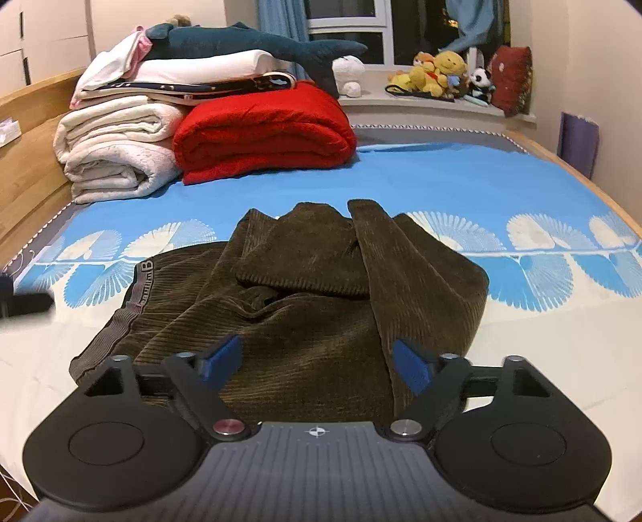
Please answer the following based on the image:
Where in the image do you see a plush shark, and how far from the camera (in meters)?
(249, 44), 0.795 meters

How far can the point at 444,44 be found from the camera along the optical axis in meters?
1.528

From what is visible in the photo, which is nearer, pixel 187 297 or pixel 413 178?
pixel 187 297

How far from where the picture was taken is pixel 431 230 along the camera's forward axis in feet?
1.908

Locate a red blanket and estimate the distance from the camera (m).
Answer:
[265, 133], 0.788 m

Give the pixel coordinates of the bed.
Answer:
[462, 181]

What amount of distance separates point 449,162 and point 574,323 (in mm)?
684

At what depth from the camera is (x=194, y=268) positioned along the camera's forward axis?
530mm

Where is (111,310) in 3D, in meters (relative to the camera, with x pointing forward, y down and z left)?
(0.471, 0.077, 0.398)

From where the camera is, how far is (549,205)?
638 mm

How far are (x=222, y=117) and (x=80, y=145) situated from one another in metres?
0.634

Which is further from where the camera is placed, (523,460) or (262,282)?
(262,282)

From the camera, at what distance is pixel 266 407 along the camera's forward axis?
12.40 inches

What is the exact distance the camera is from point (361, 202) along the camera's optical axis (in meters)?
0.571

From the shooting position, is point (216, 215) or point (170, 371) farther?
point (216, 215)

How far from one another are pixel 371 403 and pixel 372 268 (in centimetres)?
19.7

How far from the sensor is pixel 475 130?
118.5cm

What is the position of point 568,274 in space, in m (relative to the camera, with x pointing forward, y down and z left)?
(0.440, 0.007, -0.490)

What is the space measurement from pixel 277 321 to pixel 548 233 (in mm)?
626

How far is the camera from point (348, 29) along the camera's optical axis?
1567 millimetres
